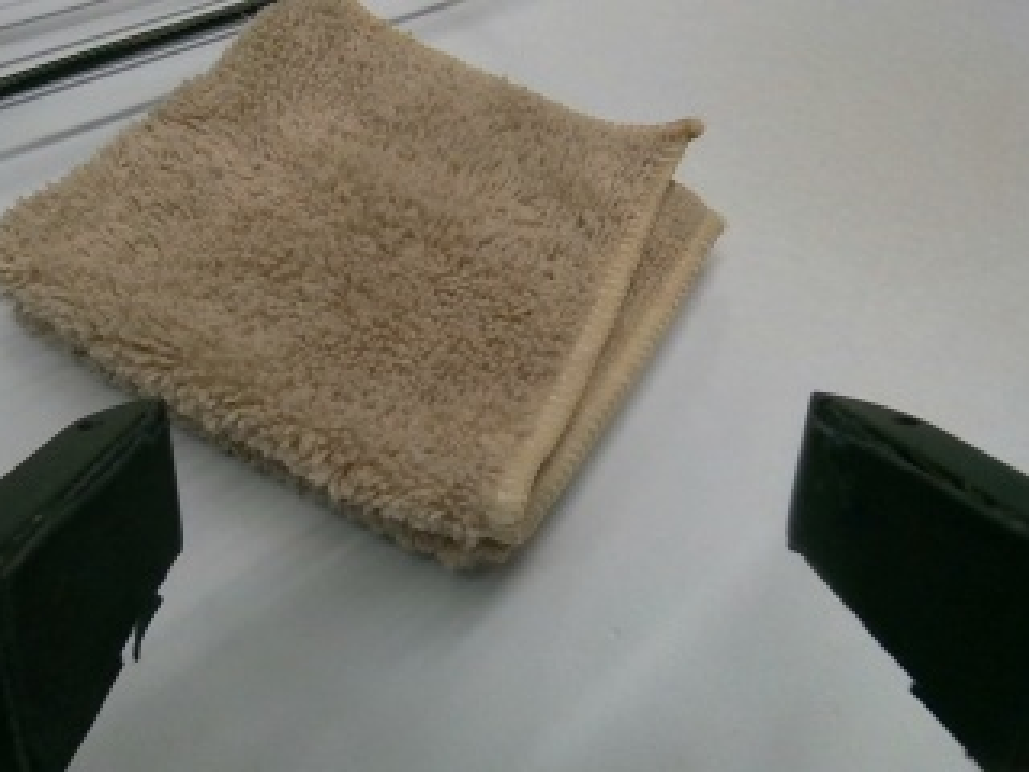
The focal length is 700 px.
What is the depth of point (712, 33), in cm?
25.1
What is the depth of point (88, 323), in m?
0.139
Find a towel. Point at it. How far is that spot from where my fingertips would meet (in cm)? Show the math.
Where the fingertips would meet: pixel (471, 432), depth ≈ 11.4 cm
Towel: pixel (374, 271), depth ≈ 15.1 cm
Ahead = object depth − fingertip depth = 15.1 − 11.4 = 3.7 cm
Right of the fingertips ≈ -1.8 cm
Down from the fingertips ≈ -3.2 cm
Straight-line distance = √(ahead² + right² + down²) = √(3.7² + (-1.8)² + (-3.2)²) = 5.2 cm
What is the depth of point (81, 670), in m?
0.069
